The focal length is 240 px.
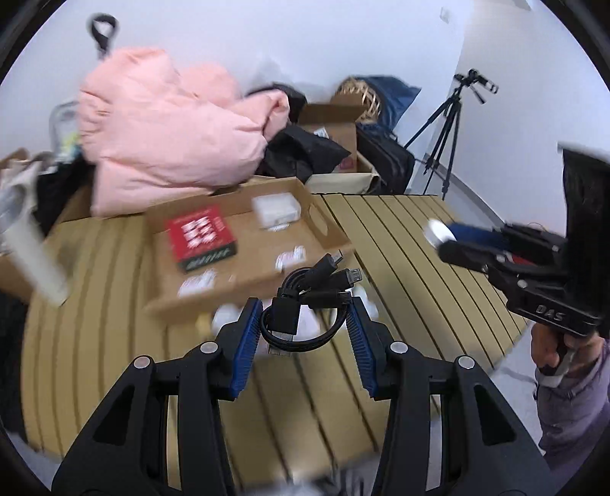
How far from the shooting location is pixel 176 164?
1.236ft

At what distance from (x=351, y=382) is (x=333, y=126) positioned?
2.197ft

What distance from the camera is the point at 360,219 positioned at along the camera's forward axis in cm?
52.8

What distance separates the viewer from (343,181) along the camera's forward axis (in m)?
0.63

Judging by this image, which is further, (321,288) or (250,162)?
(250,162)

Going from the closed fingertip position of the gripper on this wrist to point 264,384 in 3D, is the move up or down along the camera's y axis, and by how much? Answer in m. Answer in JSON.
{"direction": "down", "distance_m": 0.146}

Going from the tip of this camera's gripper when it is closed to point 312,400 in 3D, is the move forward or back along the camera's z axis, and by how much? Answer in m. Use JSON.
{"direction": "forward", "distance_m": 0.120}

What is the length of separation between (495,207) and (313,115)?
2.20 m

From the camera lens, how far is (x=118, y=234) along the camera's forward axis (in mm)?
374

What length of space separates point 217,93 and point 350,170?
0.51m

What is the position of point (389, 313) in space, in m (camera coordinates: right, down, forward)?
(0.146, 0.118, 0.364)

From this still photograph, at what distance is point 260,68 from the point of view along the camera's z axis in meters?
0.71

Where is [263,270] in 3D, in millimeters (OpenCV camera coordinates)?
(-64, 45, 380)

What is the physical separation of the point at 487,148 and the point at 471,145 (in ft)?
0.63

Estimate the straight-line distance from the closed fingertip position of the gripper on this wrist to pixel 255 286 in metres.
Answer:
0.19

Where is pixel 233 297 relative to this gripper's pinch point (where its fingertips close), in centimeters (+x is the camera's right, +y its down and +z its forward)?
(-9.2, 3.7, 16.6)

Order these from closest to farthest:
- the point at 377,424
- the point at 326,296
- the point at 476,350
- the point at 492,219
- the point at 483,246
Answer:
1. the point at 326,296
2. the point at 483,246
3. the point at 377,424
4. the point at 476,350
5. the point at 492,219

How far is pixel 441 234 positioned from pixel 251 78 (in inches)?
34.95

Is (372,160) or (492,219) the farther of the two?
(492,219)

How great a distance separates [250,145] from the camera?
0.46m

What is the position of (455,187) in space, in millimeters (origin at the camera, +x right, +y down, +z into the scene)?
(1651, -601, 2092)

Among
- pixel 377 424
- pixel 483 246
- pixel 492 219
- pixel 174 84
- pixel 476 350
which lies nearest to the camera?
pixel 483 246

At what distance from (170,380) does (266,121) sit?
0.57 meters

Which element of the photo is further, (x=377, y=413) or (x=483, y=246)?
(x=377, y=413)

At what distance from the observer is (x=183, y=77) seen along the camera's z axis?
55.7 cm

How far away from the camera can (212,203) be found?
1.365ft

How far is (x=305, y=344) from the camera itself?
0.364 feet
